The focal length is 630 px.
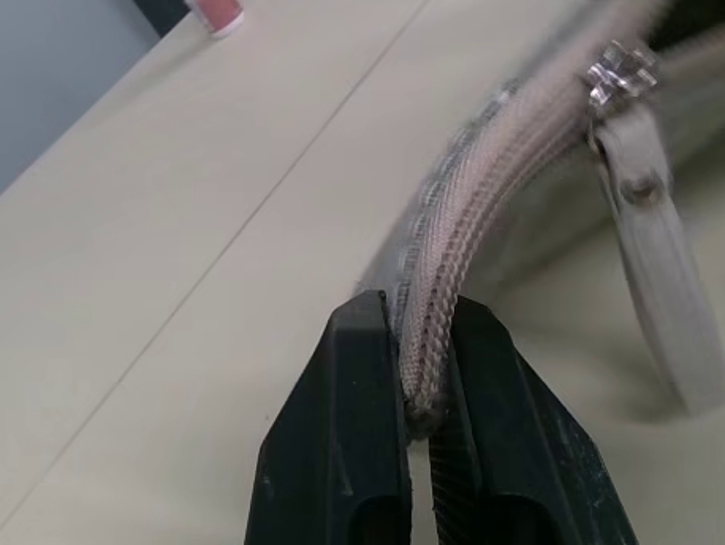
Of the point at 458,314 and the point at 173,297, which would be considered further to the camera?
the point at 173,297

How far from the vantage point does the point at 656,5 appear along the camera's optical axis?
3.43 inches

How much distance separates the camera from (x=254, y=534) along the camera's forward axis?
6.1 centimetres

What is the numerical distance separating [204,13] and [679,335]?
54.5 centimetres

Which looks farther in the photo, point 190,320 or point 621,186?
point 190,320

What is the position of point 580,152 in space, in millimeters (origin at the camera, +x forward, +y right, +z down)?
(87, 30, -17)

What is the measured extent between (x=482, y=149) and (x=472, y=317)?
0.022 meters

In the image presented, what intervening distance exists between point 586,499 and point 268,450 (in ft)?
0.106

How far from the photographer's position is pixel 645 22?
8.6 centimetres

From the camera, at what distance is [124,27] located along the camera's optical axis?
811mm

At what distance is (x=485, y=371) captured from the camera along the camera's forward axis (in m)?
0.070

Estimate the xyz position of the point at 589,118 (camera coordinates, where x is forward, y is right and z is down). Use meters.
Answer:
(0.084, 0.031, -0.021)

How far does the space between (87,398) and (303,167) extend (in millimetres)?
158

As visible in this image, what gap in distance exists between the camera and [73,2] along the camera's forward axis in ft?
2.519

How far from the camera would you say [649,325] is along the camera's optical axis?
0.375ft

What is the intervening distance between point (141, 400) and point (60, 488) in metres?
0.048

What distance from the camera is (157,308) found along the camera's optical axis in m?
0.312

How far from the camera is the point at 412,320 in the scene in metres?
0.075

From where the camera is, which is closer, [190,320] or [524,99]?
[524,99]

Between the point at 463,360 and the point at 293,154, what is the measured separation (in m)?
0.291

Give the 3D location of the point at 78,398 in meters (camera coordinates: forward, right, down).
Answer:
(0.294, -0.136, 0.060)
